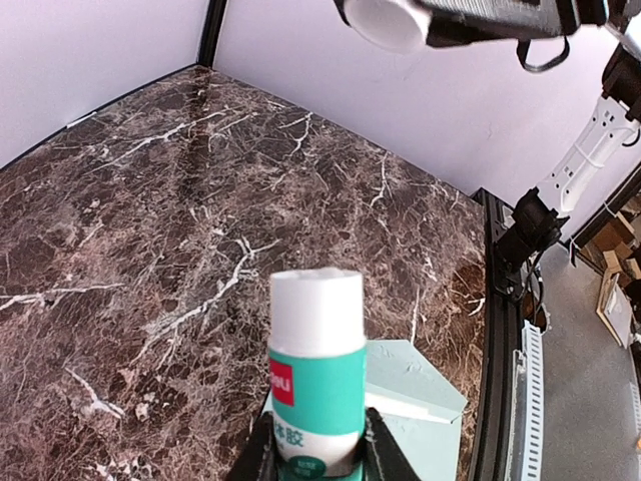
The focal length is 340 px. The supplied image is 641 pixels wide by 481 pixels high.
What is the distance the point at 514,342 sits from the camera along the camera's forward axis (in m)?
0.44

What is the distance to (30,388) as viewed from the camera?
0.708 ft

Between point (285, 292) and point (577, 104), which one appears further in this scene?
point (577, 104)

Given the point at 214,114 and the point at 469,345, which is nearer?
the point at 469,345

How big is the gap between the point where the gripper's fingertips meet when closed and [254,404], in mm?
224

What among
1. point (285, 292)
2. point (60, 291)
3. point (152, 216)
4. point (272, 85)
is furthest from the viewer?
point (272, 85)

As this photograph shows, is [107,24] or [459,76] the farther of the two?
[459,76]

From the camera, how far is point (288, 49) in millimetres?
678

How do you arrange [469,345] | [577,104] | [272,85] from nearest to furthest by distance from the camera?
[469,345]
[577,104]
[272,85]

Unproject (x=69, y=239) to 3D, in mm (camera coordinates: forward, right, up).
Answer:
(323, -275, 2)

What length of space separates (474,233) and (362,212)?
233 millimetres

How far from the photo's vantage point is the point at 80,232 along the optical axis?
0.33 metres

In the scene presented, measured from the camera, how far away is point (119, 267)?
12.90 inches

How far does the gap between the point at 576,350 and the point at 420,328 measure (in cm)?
35.8

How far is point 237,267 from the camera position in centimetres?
38.0

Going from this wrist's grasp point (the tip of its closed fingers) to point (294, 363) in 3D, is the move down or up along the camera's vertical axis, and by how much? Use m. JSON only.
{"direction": "up", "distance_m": 0.029}

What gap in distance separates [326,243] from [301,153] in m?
0.19

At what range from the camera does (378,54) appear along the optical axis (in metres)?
0.62

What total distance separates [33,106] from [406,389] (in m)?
0.63

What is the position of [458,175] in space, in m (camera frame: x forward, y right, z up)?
(0.721, 0.330, 0.149)

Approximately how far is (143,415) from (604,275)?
3.384 ft

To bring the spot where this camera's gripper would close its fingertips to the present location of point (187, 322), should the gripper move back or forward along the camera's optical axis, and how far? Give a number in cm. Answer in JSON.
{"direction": "forward", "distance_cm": 22.6}

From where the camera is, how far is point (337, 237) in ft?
1.51

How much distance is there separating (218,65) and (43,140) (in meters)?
0.49

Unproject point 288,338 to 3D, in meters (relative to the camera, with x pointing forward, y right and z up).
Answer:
(0.070, -0.005, -0.020)

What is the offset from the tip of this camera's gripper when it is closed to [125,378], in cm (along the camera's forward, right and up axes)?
(16.8, -16.9, -6.8)

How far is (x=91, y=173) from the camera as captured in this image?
1.286 ft
